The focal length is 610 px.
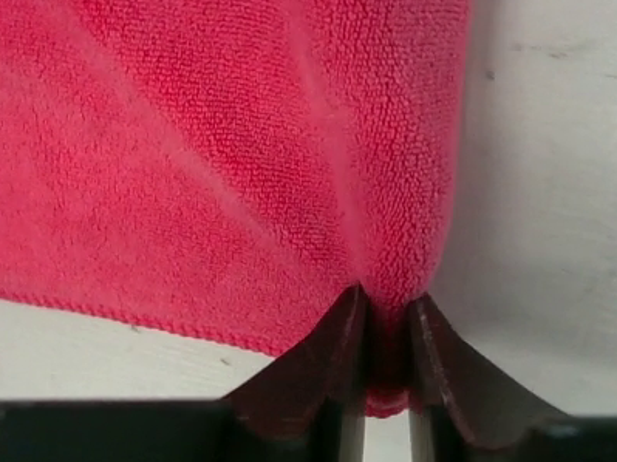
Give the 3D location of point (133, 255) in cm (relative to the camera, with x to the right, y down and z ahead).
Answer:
(-4.7, 0.7, 17.4)

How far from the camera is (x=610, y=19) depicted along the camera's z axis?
115 millimetres

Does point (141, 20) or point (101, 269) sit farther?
point (101, 269)

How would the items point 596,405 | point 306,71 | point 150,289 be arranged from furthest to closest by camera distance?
point 150,289 → point 596,405 → point 306,71

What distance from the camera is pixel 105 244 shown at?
6.94 inches

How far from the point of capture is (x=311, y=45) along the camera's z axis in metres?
0.125

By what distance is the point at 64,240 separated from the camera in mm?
181

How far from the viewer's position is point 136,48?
0.146 meters

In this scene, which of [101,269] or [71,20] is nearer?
[71,20]

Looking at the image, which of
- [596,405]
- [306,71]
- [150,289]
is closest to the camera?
[306,71]

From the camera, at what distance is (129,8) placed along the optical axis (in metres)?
0.142

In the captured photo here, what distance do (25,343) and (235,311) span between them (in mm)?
101

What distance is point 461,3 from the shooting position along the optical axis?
0.388 ft

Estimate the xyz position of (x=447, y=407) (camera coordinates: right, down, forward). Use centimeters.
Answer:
(1.8, 2.2, 7.6)

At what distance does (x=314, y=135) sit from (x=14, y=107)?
8.3 centimetres

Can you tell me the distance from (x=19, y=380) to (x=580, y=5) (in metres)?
0.227

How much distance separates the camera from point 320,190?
5.65 inches

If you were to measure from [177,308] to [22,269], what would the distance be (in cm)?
5.1

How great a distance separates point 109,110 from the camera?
0.157 meters

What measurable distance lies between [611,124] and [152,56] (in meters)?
0.104

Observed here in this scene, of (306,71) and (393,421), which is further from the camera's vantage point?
(393,421)

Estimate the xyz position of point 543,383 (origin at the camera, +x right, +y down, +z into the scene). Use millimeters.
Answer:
(64, 42, 158)

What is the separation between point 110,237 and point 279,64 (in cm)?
7.3
